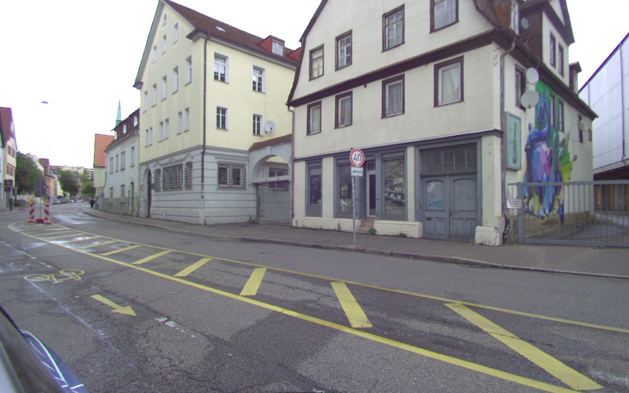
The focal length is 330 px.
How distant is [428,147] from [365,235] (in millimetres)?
4156

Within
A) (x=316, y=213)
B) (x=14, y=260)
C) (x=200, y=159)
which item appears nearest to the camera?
(x=14, y=260)

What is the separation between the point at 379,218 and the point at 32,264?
1116 cm

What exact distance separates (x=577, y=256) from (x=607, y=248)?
1.98 metres

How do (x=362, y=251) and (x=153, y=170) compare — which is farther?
(x=153, y=170)

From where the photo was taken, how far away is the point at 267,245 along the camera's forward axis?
1185 centimetres

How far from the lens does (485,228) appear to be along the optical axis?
10543mm

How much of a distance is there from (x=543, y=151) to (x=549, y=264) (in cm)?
802

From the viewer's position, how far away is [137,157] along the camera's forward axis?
28.1 meters

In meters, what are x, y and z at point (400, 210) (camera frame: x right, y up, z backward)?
(3.66, -0.60, -13.16)

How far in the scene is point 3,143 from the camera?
143 ft

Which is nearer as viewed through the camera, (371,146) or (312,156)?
(371,146)

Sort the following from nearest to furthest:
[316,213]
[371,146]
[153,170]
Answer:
1. [371,146]
2. [316,213]
3. [153,170]

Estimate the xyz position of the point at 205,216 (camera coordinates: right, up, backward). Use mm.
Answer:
(-6063, -1199, -19047)

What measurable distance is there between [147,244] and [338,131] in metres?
9.26

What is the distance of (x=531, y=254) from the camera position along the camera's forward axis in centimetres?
885

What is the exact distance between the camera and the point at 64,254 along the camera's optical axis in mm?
9293

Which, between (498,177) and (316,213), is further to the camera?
(316,213)

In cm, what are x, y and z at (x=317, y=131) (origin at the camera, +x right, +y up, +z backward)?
(43, 320, -1673)

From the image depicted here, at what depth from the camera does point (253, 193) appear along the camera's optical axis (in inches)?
830

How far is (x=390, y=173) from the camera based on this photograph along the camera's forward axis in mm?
13591

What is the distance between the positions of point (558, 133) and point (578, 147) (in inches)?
158

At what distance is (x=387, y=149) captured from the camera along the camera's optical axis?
13.4 metres
